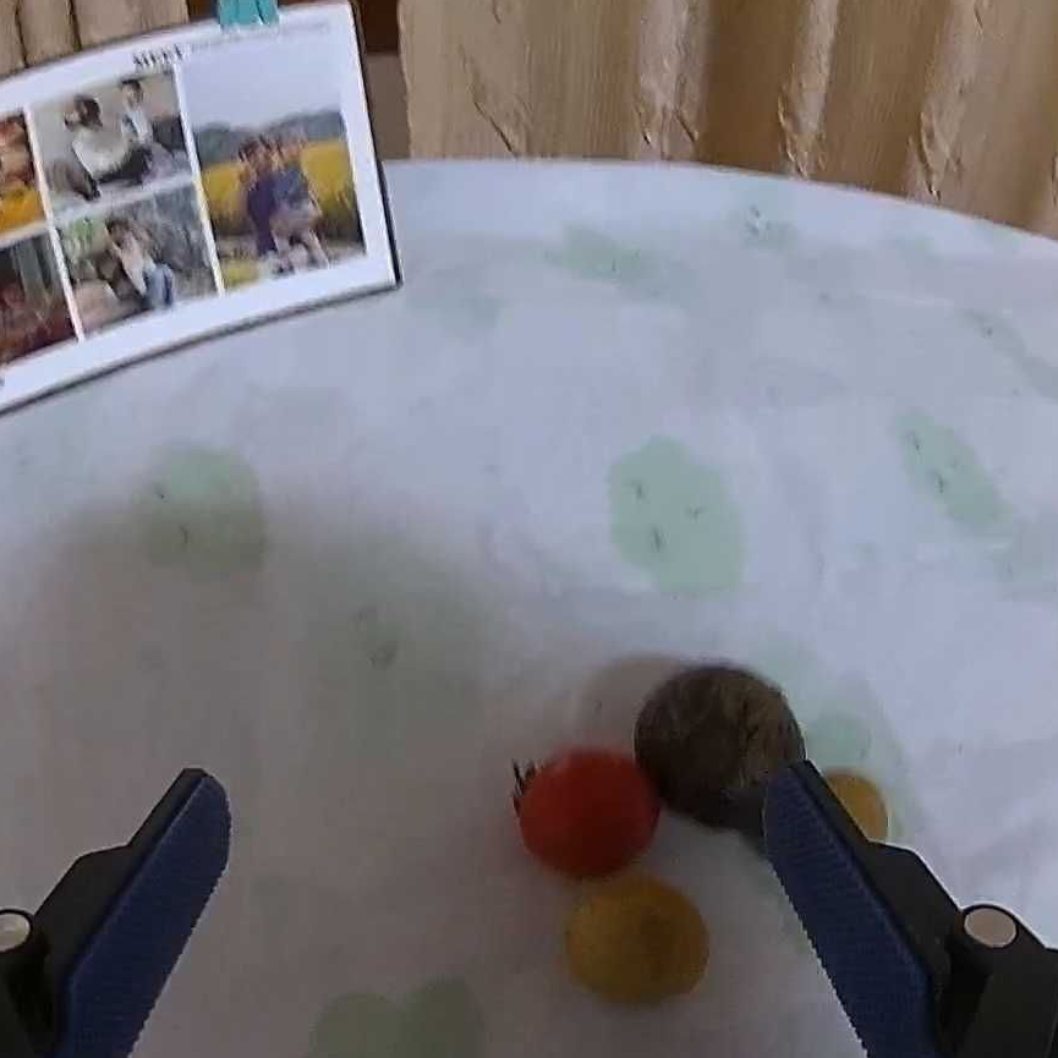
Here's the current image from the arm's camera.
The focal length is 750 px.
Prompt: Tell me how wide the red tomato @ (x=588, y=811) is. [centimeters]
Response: 2.7 centimeters

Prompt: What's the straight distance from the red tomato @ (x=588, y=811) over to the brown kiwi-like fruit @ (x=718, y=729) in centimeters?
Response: 3.2 centimeters

